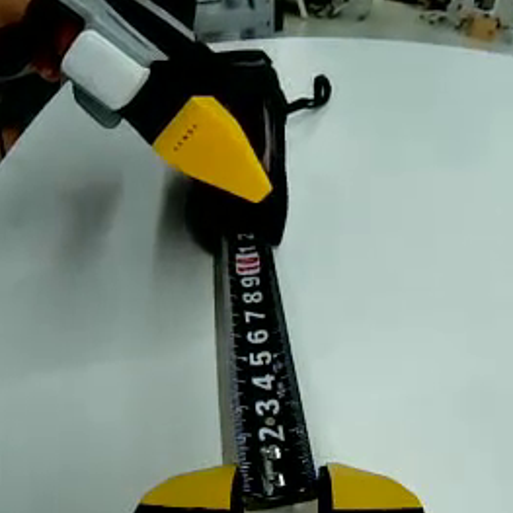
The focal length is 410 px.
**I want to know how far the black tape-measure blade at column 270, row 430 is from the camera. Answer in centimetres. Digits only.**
12.0

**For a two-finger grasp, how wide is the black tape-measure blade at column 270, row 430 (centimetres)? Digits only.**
2.3

